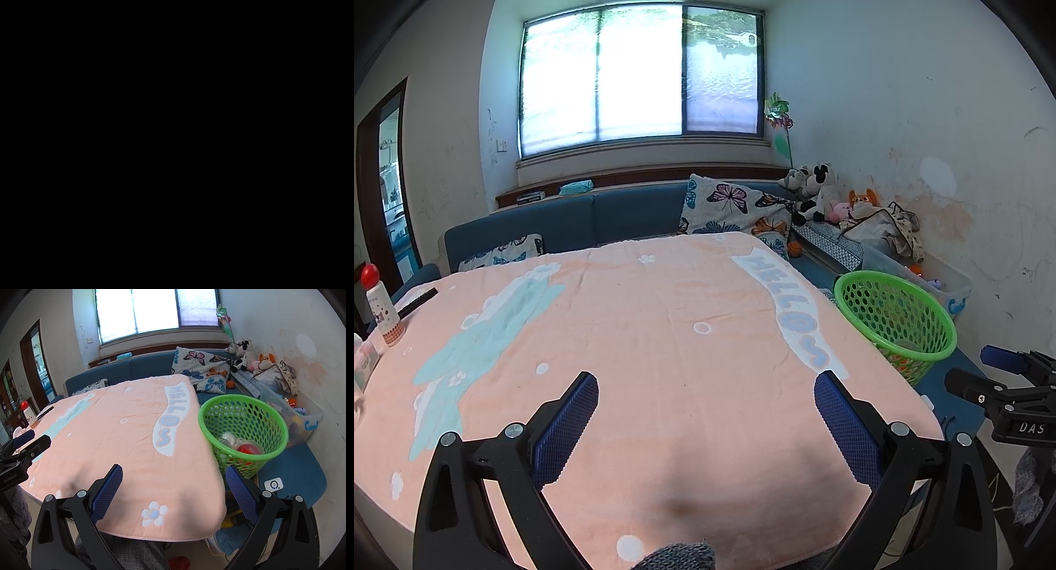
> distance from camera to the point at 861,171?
About 1112 mm from the camera.
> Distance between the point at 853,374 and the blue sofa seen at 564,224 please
That's roughly 1417 mm.
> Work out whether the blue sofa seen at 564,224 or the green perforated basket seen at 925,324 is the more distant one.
Probably the blue sofa.
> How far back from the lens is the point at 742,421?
I'd estimate 248 mm.
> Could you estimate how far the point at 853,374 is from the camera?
Roughly 295 mm.
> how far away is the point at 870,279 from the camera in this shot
The point at 870,279 sits about 506 mm away.
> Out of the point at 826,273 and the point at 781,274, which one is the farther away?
The farther one is the point at 826,273.
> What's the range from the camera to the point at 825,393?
It's 96 mm away.
